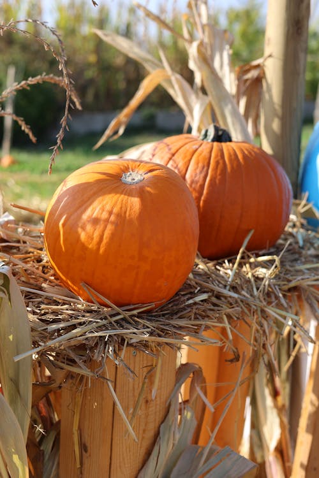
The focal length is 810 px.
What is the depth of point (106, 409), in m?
1.258
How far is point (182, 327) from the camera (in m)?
1.254
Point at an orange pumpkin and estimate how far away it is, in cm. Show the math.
Position in the image: (123, 232)
Endpoints: (45, 218), (197, 245)
Span in pixels = √((197 − 45)² + (245 − 218)²) = 154 px
Actual span ≈ 23.8 cm
Depth = focal length × actual span ÷ span in pixels = 810 × 23.8 ÷ 154 = 125.2 cm
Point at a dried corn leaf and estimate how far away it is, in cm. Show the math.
Position in the image: (170, 85)
Endpoints: (94, 28), (210, 119)
Span in pixels = √((210 − 94)² + (119 − 28)²) = 147 px
Actual span ≈ 33.2 cm
Depth = focal length × actual span ÷ span in pixels = 810 × 33.2 ÷ 147 = 182.9 cm
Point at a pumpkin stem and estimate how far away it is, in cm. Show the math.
Position in the image: (215, 134)
Endpoints: (201, 133), (231, 136)
Span in pixels = √((231 − 201)² + (136 − 133)²) = 30 px
Actual span ≈ 5.7 cm
Depth = focal length × actual span ÷ span in pixels = 810 × 5.7 ÷ 30 = 153.9 cm
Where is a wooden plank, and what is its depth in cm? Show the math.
Position in the image: (228, 385)
Endpoints: (226, 445), (240, 320)
Span in pixels = √((240 − 226)² + (445 − 320)²) = 126 px
Actual span ≈ 24.0 cm
Depth = focal length × actual span ÷ span in pixels = 810 × 24.0 ÷ 126 = 154.3 cm
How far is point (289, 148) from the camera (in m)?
1.796
